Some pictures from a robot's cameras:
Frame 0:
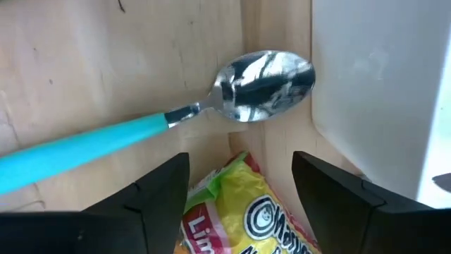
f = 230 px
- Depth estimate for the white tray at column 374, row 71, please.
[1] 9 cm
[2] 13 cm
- 1
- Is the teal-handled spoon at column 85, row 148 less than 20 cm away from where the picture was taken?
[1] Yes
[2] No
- 1
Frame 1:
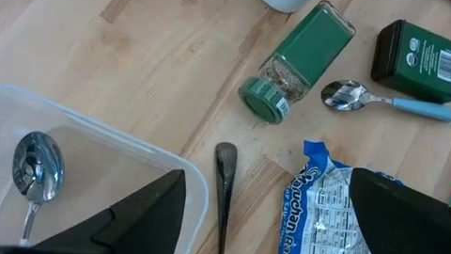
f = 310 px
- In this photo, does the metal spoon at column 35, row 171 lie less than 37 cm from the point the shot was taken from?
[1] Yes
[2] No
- 1
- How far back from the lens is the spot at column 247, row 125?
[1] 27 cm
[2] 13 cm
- 1
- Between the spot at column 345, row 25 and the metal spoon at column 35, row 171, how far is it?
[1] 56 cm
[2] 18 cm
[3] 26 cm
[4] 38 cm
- 3
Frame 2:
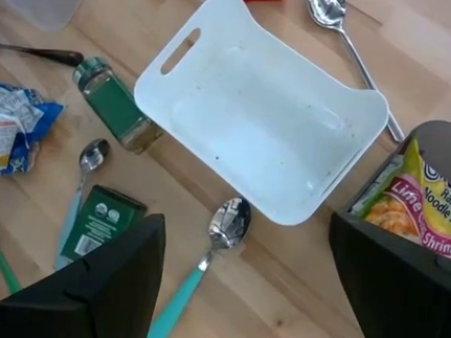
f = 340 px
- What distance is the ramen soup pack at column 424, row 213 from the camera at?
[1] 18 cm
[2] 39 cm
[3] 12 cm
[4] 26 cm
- 4
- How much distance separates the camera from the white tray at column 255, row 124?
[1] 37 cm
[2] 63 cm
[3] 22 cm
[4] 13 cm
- 1
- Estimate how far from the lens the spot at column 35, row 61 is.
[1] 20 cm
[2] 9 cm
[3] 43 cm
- 3
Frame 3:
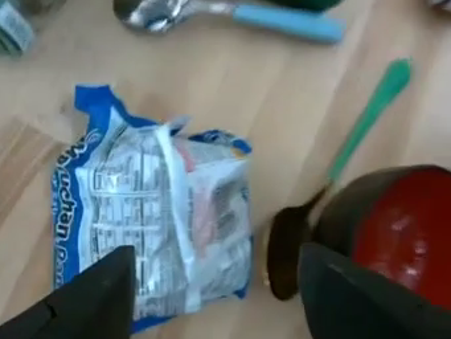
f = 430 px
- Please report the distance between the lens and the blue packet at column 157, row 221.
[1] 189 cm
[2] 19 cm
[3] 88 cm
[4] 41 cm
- 2
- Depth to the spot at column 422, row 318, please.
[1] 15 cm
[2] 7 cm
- 2
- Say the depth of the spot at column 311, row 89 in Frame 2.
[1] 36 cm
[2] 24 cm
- 1
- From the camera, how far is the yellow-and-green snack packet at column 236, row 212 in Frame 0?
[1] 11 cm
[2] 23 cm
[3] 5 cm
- 1
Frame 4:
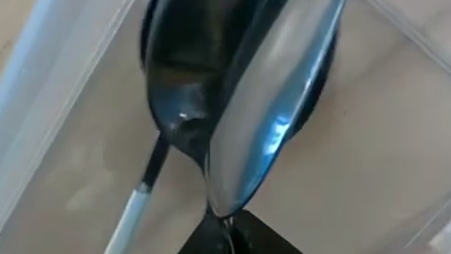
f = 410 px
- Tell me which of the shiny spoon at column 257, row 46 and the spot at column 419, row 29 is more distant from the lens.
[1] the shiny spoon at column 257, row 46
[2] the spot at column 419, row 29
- 2
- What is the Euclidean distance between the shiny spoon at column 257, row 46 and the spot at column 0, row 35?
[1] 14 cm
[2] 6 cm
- 2
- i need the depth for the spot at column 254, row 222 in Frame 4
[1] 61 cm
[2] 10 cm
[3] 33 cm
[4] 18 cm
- 2
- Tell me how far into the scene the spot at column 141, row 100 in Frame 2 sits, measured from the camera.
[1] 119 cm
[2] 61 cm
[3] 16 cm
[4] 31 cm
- 4
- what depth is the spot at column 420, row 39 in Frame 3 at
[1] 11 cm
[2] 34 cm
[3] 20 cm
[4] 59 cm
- 2
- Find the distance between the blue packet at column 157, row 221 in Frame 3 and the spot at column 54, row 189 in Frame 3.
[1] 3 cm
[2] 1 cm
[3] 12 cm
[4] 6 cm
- 4
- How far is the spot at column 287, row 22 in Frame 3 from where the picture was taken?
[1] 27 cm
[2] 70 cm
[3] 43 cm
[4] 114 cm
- 1
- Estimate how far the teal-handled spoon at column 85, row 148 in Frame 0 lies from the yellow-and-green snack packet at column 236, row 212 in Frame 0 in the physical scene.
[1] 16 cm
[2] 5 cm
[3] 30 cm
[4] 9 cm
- 4
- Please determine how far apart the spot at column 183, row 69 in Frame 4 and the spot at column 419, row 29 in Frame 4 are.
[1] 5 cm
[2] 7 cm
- 2
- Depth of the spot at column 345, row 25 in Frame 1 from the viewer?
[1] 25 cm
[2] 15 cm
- 1
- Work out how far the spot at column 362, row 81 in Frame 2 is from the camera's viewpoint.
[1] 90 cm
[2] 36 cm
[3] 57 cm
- 2
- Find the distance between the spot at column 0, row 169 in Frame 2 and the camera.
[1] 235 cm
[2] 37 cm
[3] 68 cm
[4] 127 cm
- 2
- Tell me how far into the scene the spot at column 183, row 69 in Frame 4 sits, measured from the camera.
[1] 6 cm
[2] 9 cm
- 2
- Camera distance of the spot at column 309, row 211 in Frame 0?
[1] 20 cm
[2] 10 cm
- 2
